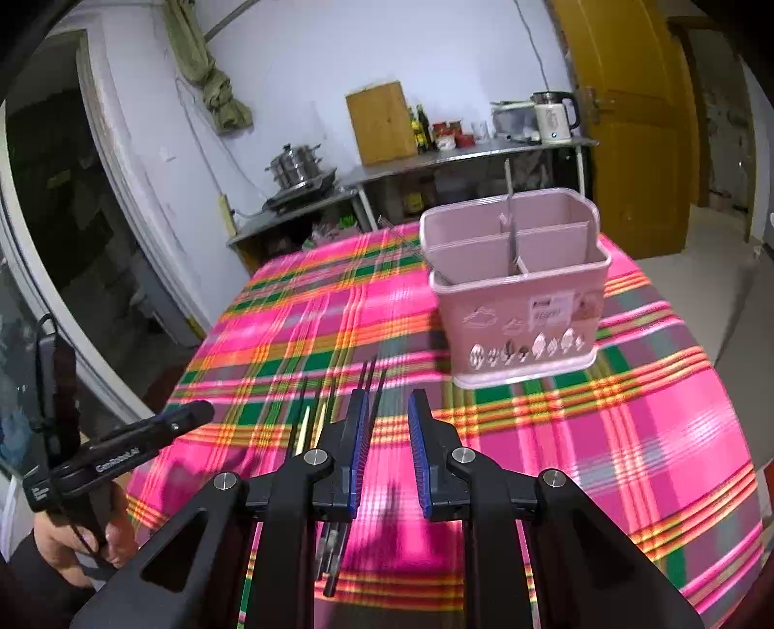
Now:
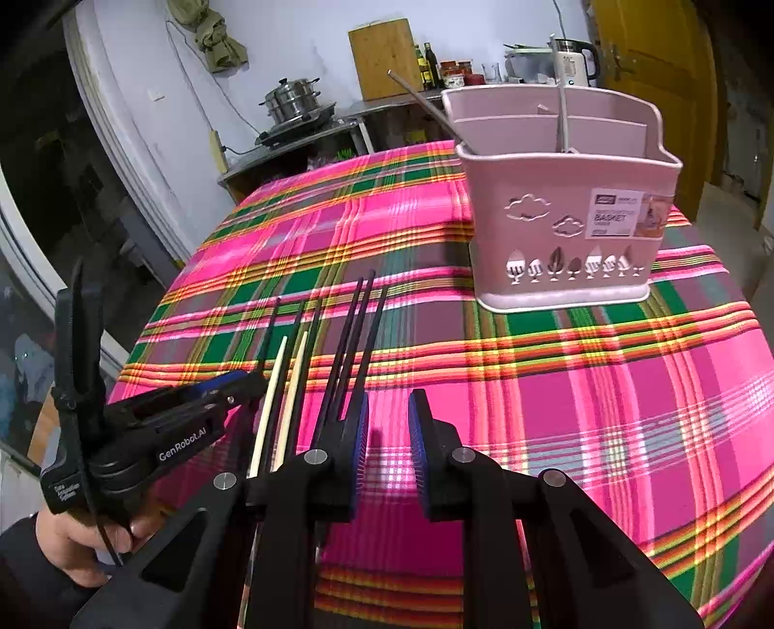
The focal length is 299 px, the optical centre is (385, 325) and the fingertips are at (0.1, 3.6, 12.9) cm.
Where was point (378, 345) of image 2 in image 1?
[379, 414]
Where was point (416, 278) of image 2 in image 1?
[408, 361]
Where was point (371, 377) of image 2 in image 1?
[374, 438]
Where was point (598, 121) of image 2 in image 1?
[543, 232]
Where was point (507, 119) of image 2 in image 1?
[468, 244]
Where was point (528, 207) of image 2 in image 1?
[480, 319]
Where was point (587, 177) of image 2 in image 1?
[524, 291]
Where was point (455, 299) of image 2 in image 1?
[437, 379]
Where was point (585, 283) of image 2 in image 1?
[534, 361]
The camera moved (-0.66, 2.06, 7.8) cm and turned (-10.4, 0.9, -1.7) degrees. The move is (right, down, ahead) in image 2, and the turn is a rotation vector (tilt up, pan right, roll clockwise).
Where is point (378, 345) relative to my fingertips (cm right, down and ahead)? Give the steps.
Match in image 1: (379, 414)
Lens distortion: too large to triangulate
Estimated depth ≈ 21.0 cm
Right of the camera = (x - centre x) · depth / focal length = (378 - 385) · 21.0 / 299 = -0.5 cm
Down from the camera = (y - centre y) · depth / focal length = (345 - 325) · 21.0 / 299 = 1.4 cm
Offset = (right, down, depth) - fingertips = (-0.5, 1.4, 21.0) - (0.1, 3.6, 12.9) = (-0.6, -2.2, 8.1) cm
Would the fingertips close on that exact spot? no
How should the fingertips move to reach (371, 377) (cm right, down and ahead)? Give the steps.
Match in image 1: (374, 438)
Lens distortion: small
Corrected for the turn = (374, 438) rotated by (10.4, -0.9, 1.7) degrees = (368, 379)
Parallax in x = 368 - 371 = -3 px, too small to triangulate
Estimated depth ≈ 19.4 cm
Right of the camera = (x - centre x) · depth / focal length = (371 - 385) · 19.4 / 299 = -0.9 cm
Down from the camera = (y - centre y) · depth / focal length = (377 - 325) · 19.4 / 299 = 3.4 cm
Offset = (right, down, depth) - fingertips = (-0.9, 3.4, 19.4) - (0.1, 3.6, 12.9) = (-1.0, -0.2, 6.5) cm
Would the fingertips close on that exact spot? no
